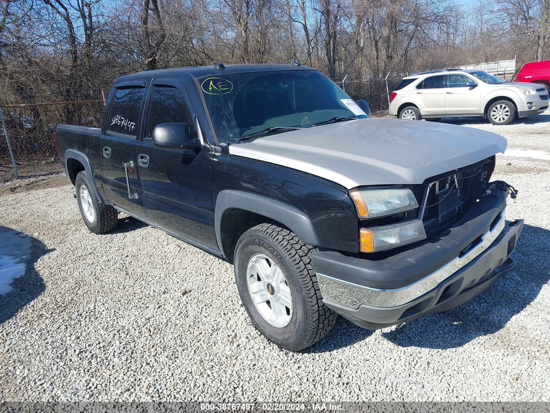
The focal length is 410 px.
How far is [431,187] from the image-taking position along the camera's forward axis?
2.63 meters

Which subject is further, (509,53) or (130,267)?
(509,53)

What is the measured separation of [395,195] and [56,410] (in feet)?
8.10

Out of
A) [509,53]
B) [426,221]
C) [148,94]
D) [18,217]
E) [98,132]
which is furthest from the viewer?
[509,53]

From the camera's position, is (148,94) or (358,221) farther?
(148,94)

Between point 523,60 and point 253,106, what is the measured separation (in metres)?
43.4

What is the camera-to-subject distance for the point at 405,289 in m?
2.28

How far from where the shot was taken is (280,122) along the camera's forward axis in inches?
138

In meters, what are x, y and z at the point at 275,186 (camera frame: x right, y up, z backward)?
(0.00, 0.13, -2.67)

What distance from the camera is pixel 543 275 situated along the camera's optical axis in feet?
12.0

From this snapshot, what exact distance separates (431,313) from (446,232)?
0.53m

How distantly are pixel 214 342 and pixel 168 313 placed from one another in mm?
649

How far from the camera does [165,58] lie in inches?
574

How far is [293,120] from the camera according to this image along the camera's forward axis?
357 cm

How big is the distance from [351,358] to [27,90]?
39.1 ft

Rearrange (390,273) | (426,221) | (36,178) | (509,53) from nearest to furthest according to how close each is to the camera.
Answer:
(390,273) < (426,221) < (36,178) < (509,53)

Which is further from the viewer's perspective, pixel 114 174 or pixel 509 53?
pixel 509 53

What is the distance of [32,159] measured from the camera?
1102 centimetres

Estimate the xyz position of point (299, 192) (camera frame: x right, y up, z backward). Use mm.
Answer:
(150, 84, -2520)

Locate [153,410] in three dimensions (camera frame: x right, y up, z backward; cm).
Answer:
(-74, -125, -253)

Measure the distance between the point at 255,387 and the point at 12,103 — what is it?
37.8 ft

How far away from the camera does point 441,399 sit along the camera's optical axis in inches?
96.0

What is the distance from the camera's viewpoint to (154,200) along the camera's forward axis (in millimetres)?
3973
